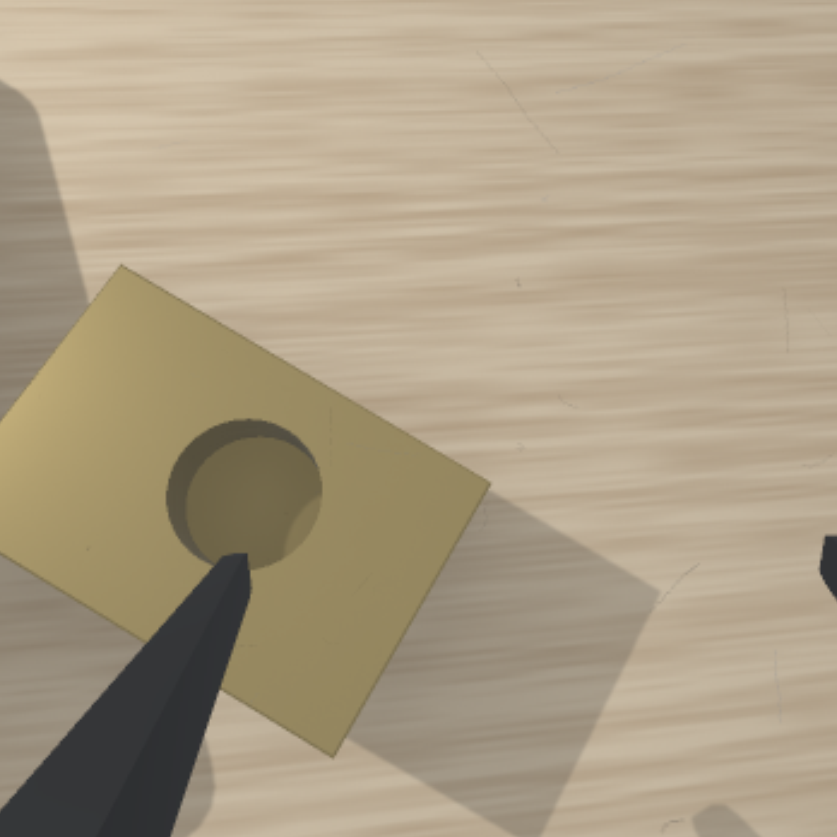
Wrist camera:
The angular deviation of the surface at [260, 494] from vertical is 90°.
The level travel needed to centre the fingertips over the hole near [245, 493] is 4 centimetres.
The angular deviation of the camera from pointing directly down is 14°.
